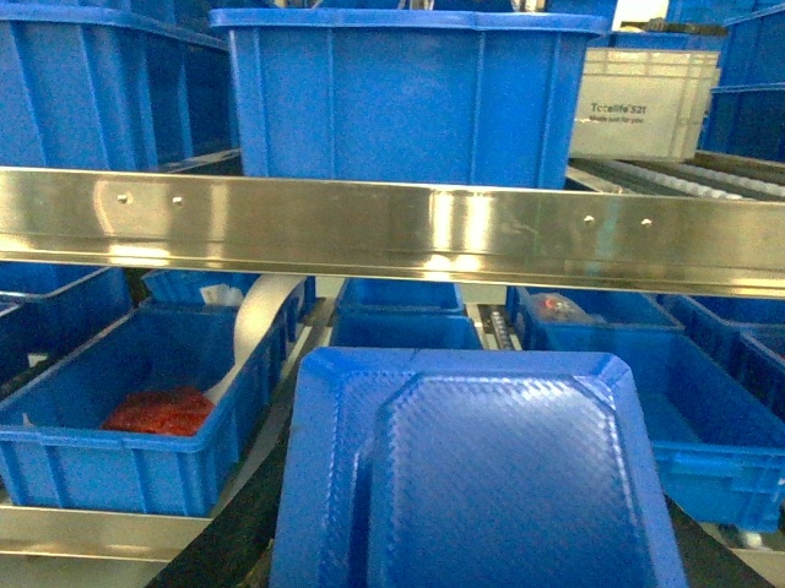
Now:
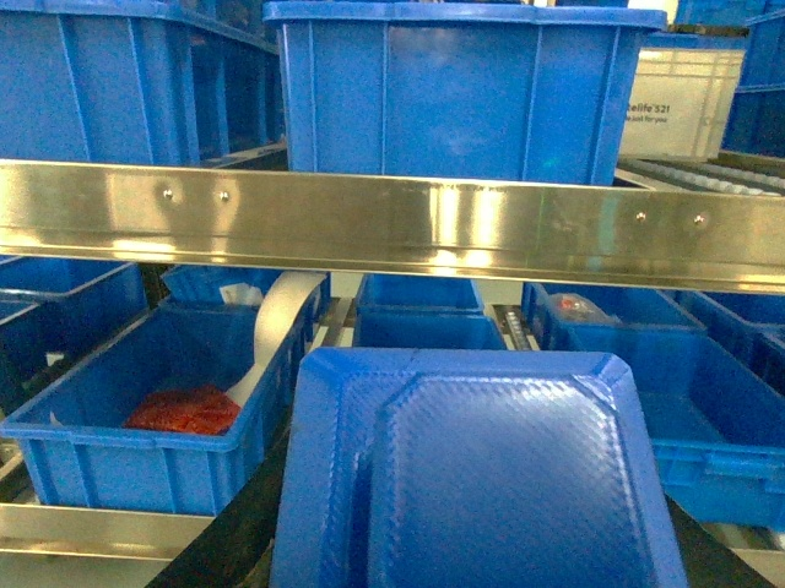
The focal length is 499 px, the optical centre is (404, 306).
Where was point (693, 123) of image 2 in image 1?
[669, 123]
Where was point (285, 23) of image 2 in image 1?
[232, 30]
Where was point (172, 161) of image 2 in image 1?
[129, 165]
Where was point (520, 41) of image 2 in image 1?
[463, 46]
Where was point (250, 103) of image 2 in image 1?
[217, 107]
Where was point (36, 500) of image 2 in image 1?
[9, 501]
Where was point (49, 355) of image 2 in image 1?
[31, 357]
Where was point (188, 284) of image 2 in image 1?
[169, 286]
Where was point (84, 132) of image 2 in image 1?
[38, 137]
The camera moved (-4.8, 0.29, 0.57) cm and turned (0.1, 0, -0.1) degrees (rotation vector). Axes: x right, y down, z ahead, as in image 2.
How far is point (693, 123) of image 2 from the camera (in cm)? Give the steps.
Match in image 1: (669, 123)
Lens distortion: small
Without the rotation = (669, 123) rotated by (-0.1, 0, 0.1) degrees = (669, 124)
Disparity in x = 669 - 693 = -24 px
Pixels from centre = 669 - 404 = 265 px
Depth = (focal length * move right - pixels from centre * move ahead) / disparity = (499 * (-4.8) - 265 * 0.57) / (-24) = (-2395.2 - 151.05) / (-24) = -2546.25 / (-24) = 106.1 cm
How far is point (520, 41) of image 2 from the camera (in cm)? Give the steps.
Match in image 1: (463, 46)
Lens distortion: small
Without the rotation = (463, 46) rotated by (-0.1, 0, 0.1) degrees = (463, 47)
Disparity in x = 463 - 520 = -57 px
Pixels from centre = 463 - 404 = 59 px
Depth = (focal length * move right - pixels from centre * move ahead) / disparity = (499 * (-4.8) - 59 * 0.57) / (-57) = (-2395.2 - 33.63) / (-57) = -2428.83 / (-57) = 42.6 cm
